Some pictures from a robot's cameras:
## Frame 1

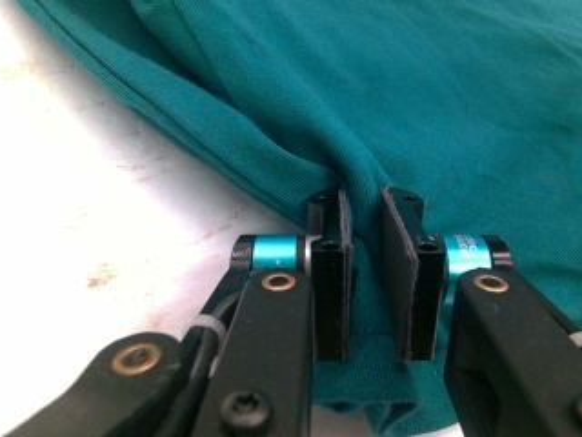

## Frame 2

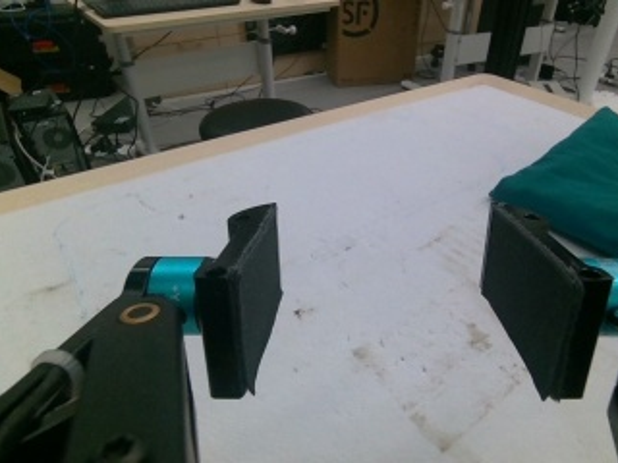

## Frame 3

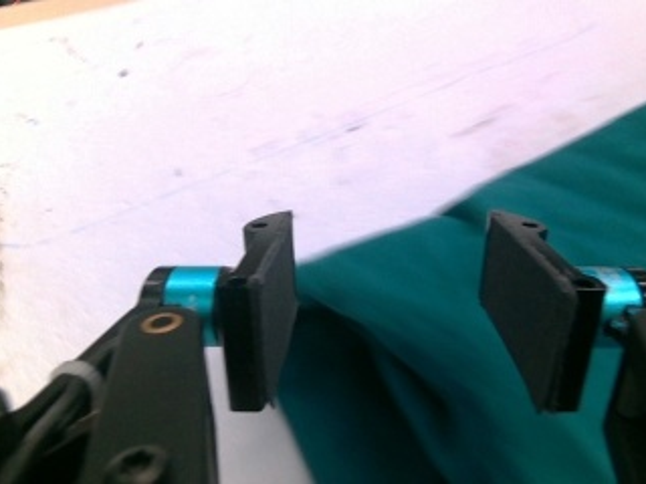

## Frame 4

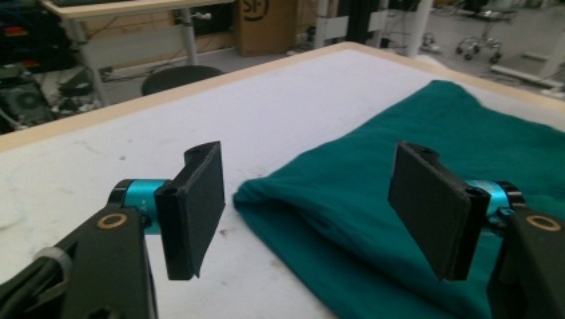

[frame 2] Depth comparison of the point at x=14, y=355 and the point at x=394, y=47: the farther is the point at x=394, y=47.
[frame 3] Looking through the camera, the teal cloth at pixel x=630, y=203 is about 20.3 cm away.
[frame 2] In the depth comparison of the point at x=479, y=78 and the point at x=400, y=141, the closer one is the point at x=400, y=141.
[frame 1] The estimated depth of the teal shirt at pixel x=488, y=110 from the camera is 14.8 cm.
